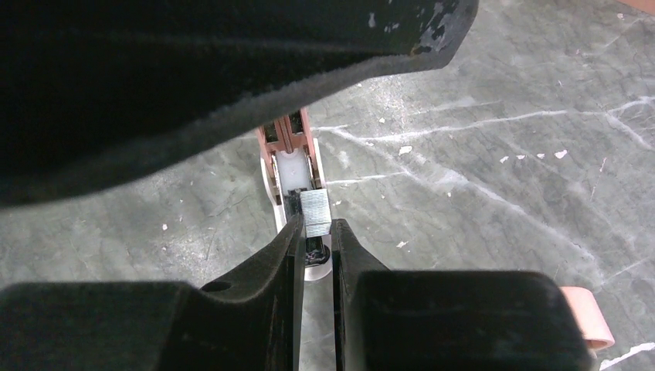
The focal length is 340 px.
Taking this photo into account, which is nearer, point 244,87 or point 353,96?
point 244,87

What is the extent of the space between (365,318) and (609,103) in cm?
21.4

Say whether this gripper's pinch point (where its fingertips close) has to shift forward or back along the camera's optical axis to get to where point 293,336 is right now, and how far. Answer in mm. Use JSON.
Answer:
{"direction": "back", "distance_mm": 55}

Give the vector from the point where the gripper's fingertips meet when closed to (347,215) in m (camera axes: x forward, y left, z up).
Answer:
(0.023, -0.013, 0.003)

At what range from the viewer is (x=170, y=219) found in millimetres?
172

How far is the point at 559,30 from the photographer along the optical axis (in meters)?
0.186

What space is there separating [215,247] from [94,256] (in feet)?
0.205

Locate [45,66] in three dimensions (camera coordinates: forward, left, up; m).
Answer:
(0.022, 0.019, 0.008)

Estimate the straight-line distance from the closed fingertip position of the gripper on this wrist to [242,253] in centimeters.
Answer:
4.8

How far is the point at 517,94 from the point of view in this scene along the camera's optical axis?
18.1 cm

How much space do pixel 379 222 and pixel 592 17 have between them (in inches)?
6.63

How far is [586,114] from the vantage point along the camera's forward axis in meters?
0.179

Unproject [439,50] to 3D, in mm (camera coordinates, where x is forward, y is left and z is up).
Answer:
(63, -20, 25)

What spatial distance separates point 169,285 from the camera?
3.4 centimetres

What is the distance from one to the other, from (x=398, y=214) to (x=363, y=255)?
0.258 ft

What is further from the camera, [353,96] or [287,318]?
[353,96]

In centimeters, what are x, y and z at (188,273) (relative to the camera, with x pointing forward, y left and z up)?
(16.8, 7.3, -4.5)

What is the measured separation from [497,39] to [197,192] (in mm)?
184

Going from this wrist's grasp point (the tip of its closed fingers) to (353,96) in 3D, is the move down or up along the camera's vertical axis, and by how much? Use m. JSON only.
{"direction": "up", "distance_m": 0.066}

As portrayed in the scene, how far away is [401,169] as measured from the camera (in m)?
0.175

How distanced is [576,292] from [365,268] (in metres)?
0.070

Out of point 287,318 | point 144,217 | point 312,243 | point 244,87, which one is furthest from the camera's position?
point 144,217

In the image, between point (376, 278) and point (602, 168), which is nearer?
point (376, 278)

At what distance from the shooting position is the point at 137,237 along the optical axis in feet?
0.560

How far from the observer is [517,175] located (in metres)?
0.174

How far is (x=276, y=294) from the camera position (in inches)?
2.75

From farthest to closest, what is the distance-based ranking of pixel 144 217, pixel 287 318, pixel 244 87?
pixel 144 217
pixel 287 318
pixel 244 87
